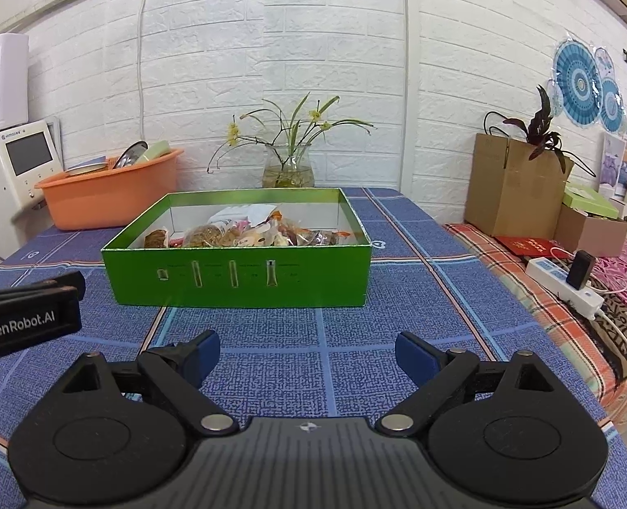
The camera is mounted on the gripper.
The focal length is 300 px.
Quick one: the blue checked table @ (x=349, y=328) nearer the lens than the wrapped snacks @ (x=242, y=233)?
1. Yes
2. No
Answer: 1.
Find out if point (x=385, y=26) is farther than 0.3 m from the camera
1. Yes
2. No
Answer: 1.
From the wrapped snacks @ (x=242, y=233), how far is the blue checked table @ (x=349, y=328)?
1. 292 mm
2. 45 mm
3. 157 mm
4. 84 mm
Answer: 3.
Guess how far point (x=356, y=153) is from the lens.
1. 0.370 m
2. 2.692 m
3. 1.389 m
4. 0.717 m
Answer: 4.
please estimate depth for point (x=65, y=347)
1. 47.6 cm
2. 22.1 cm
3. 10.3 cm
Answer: 2.
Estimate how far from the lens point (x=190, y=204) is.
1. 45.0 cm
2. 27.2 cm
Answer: 1.
